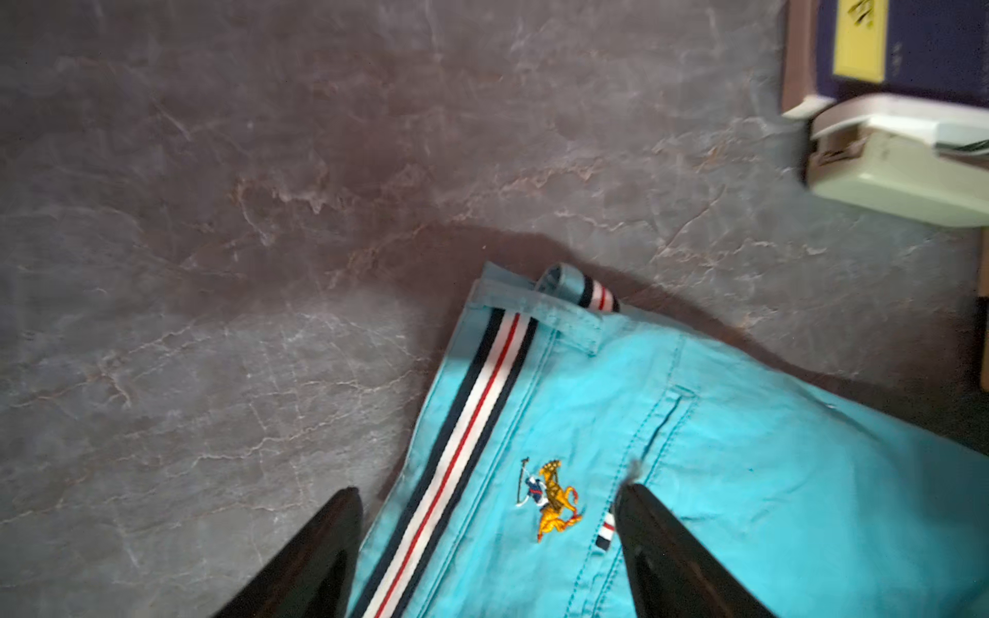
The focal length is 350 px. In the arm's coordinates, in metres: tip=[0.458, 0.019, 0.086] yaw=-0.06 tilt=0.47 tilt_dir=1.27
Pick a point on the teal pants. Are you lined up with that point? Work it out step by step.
Teal pants: pixel (695, 454)
Going straight down, the gripper lands at: (478, 435)
Offset right in the picture ≈ 0.099 m
Offset up in the picture ≈ -0.014 m
Picture right, in the arm's axes = (cos(yaw), sin(yaw)) = (cos(-0.06), sin(-0.06)) = (0.998, -0.060)
Picture up, in the arm's axes = (-sin(yaw), cos(yaw)) = (0.060, 0.998)
Move = offset right × picture right + offset up × picture up = 0.099 × (0.998, -0.060) + (-0.014) × (0.060, 0.998) = (0.098, -0.020) m
Target = tip + move = (0.458, 0.019) + (0.098, -0.020) = (0.556, -0.001) m
Length of the move = √(0.098² + (-0.020)²) = 0.100 m
Lined up (within 0.02 m)? 0.100 ≥ 0.02, so no
